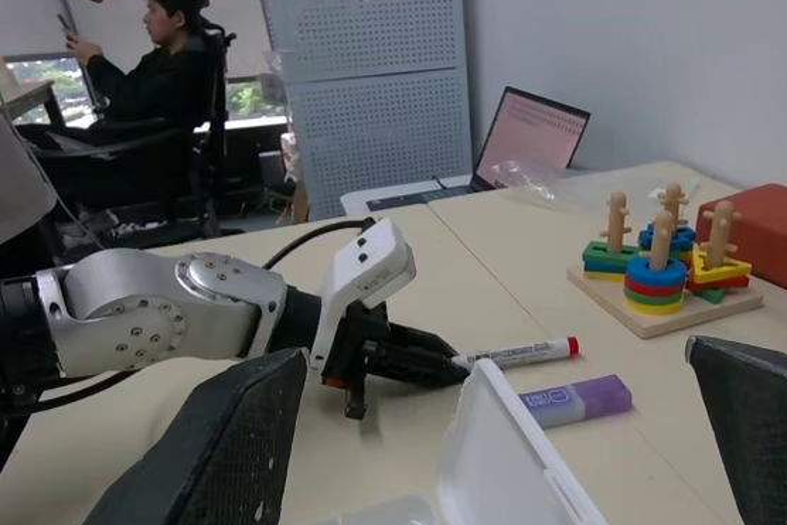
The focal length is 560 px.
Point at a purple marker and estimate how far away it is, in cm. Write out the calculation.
Pixel: (558, 406)
Endpoints: (573, 386), (580, 420)
Apparent size = √((580 − 573)² + (420 − 386)²) = 35 px
Actual size ≈ 2.3 cm
Depth = focal length × actual size / apparent size = 560 × 2.3 / 35 = 36.8 cm
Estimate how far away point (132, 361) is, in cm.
30.0
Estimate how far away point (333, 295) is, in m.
0.345
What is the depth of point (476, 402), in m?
0.275
